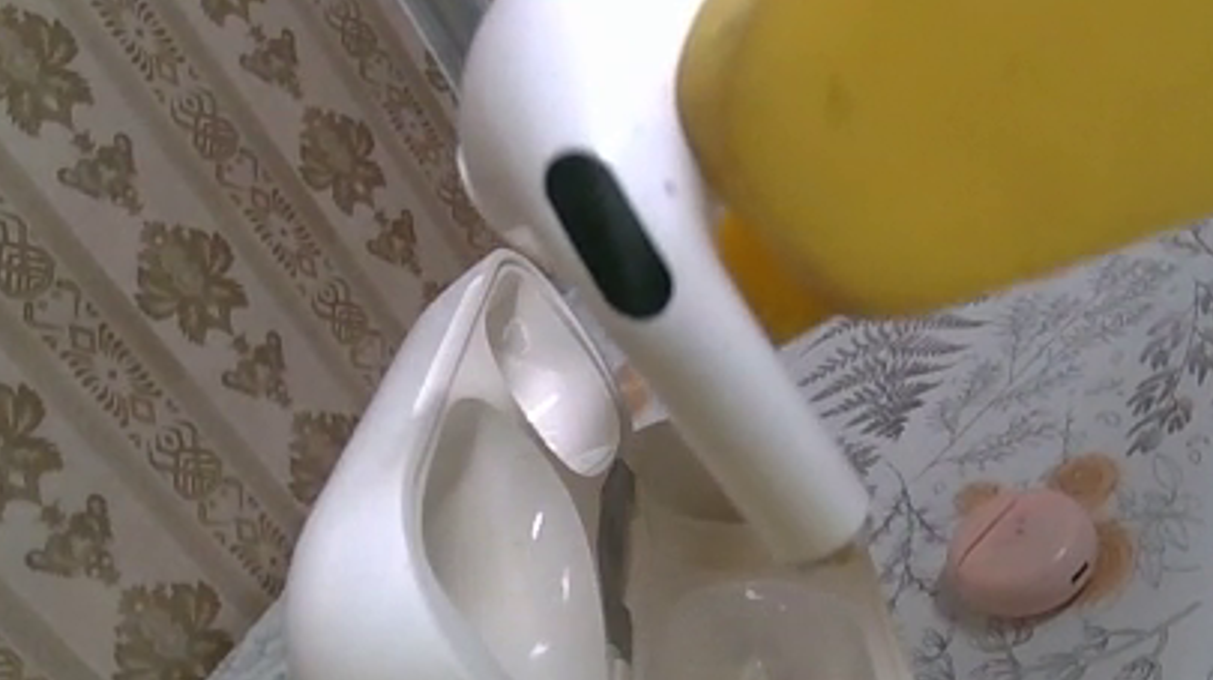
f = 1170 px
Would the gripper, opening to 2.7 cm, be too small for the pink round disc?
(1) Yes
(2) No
(1)

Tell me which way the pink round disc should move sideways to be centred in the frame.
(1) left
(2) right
(1)

